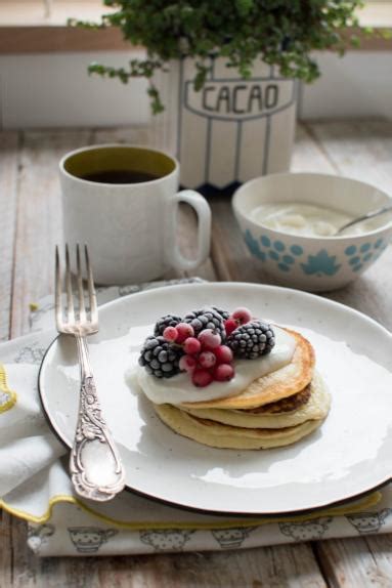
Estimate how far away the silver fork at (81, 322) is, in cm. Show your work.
Endpoints: (57, 246), (97, 501)
Real size ≈ 14.0 cm
Size in the image = √((97 − 57)² + (501 − 246)²) = 258 px
Focal length ≈ 1160 px
Distance from the camera = focal length × real size / size in the image = 1160 × 14.0 / 258 = 62.9 cm
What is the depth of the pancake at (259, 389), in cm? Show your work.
Endpoints: (190, 409), (292, 329)
Real size ≈ 7.4 cm
Size in the image = √((292 − 190)² + (409 − 329)²) = 130 px
Distance from the camera = focal length × real size / size in the image = 1160 × 7.4 / 130 = 66.0 cm
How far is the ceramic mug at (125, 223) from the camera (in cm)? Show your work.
Endpoints: (62, 214), (211, 214)
Real size ≈ 10.8 cm
Size in the image = 211 − 62 = 149 px
Distance from the camera = focal length × real size / size in the image = 1160 × 10.8 / 149 = 84.1 cm
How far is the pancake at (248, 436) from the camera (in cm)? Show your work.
Endpoints: (154, 408), (322, 423)
Real size ≈ 9.5 cm
Size in the image = √((322 − 154)² + (423 − 408)²) = 169 px
Distance from the camera = focal length × real size / size in the image = 1160 × 9.5 / 169 = 65.2 cm
